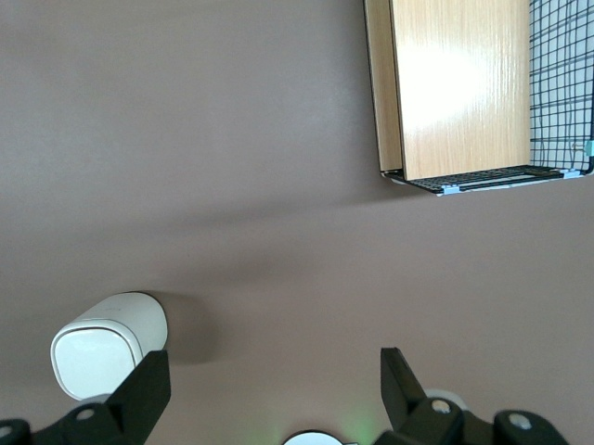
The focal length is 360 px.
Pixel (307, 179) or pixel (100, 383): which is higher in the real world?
Pixel (100, 383).
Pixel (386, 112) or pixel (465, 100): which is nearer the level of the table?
Pixel (386, 112).
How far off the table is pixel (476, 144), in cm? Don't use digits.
Twelve centimetres.
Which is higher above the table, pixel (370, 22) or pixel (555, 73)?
Pixel (555, 73).
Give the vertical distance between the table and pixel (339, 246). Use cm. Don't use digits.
Zero centimetres.
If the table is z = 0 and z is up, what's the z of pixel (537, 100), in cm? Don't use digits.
Twelve centimetres.
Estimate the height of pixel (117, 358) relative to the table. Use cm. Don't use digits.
Fourteen centimetres.
